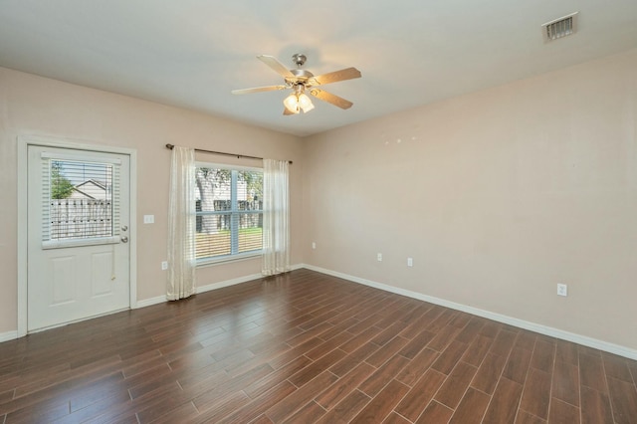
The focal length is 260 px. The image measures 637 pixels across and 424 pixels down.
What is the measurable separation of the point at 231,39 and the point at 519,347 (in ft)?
12.8

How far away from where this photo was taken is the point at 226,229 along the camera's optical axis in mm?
4582

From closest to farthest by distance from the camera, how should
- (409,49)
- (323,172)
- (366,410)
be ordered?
(366,410)
(409,49)
(323,172)

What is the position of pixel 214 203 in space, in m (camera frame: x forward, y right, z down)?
(4.41, -1.73, -0.14)

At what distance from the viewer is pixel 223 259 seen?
4.43 meters

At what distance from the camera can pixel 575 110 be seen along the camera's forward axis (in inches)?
106

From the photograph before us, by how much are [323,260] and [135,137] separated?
3660mm

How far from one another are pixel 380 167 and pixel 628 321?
10.4 feet

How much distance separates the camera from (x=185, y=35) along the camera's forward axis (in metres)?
2.19

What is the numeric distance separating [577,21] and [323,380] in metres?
3.41

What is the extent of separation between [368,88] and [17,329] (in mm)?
4642

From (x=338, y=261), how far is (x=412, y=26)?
150 inches

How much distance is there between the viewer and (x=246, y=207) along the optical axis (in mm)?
4840

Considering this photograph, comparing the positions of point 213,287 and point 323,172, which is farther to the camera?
point 323,172

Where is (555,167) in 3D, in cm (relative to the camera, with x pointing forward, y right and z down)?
(280, 252, -47)

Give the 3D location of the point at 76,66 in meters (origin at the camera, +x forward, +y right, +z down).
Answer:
(2.67, -2.45, -1.47)

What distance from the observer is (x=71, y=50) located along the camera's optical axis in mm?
2398

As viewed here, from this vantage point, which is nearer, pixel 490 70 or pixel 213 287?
pixel 490 70

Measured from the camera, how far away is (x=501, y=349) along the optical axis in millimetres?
2557

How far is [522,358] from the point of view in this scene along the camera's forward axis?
241 centimetres

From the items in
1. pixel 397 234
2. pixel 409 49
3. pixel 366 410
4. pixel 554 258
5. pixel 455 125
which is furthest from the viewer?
pixel 397 234

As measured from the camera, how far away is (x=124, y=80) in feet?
9.71

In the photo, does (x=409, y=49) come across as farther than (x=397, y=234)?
No
